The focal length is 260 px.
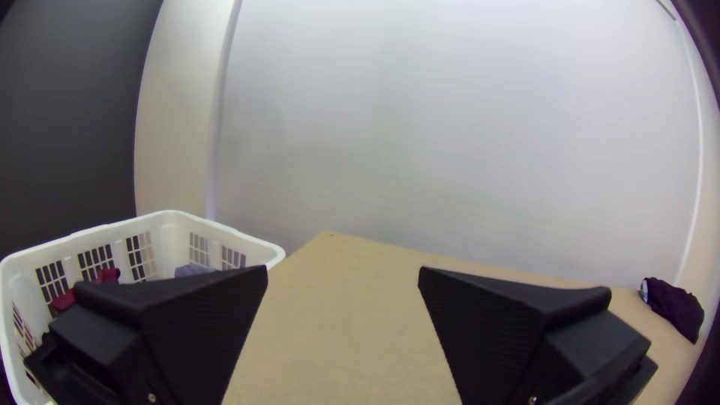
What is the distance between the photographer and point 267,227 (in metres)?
0.740

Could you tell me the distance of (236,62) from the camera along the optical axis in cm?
66.6

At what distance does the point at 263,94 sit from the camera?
66.1 cm

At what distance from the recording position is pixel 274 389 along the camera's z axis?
183mm

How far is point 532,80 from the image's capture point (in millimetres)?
451

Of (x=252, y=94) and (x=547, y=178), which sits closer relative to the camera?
(x=547, y=178)

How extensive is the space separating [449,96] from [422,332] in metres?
0.506

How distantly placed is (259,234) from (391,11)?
73.5cm

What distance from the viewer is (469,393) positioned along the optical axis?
6.2 cm

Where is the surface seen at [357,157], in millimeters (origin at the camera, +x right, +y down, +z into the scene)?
(38, -123, 625)

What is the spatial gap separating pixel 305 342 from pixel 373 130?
49.4cm

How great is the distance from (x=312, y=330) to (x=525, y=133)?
612mm

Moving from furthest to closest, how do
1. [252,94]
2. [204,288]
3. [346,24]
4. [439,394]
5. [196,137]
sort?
[196,137], [252,94], [346,24], [439,394], [204,288]

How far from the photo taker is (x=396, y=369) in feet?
0.739

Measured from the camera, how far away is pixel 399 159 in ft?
1.959

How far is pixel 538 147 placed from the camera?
0.484 m

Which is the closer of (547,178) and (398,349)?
(398,349)

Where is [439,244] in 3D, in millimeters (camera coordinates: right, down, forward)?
(243, 93, 606)

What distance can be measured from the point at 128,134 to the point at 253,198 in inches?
30.15

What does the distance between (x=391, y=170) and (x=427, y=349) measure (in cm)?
43.3

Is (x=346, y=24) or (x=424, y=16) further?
(x=346, y=24)

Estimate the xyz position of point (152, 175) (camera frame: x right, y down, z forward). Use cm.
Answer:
(-78.4, -13.1, 85.8)

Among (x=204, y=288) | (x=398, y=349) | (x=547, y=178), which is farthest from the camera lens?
(x=547, y=178)
